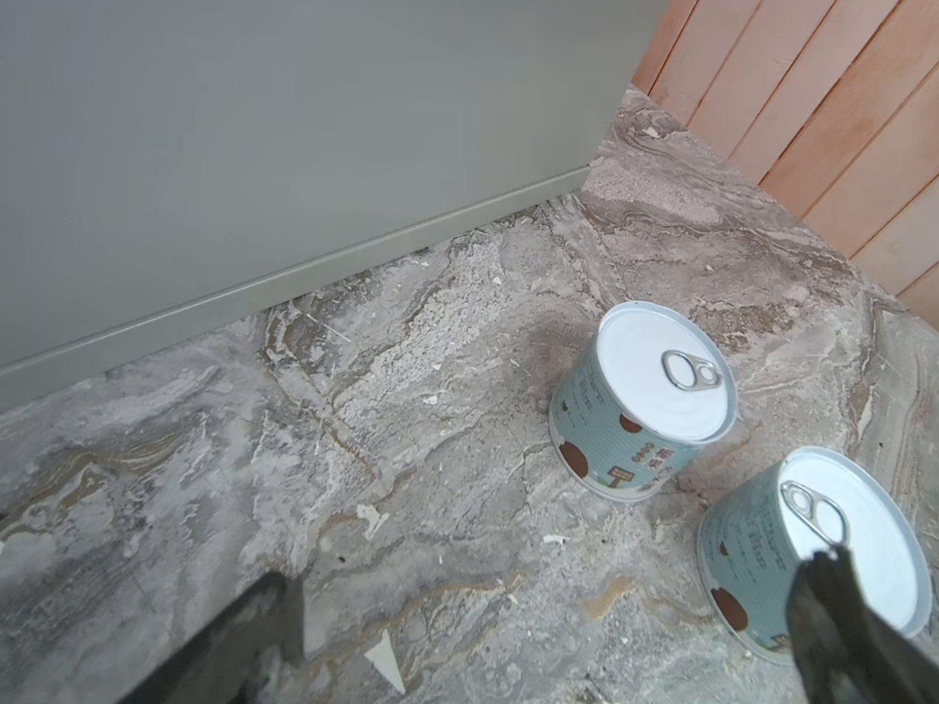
The arm's lateral step to align the jaws with the white pull-tab lid located at <665, 369> is 62 mm to the right.
The camera is separated from the white pull-tab lid located at <665, 369> by 238 mm.
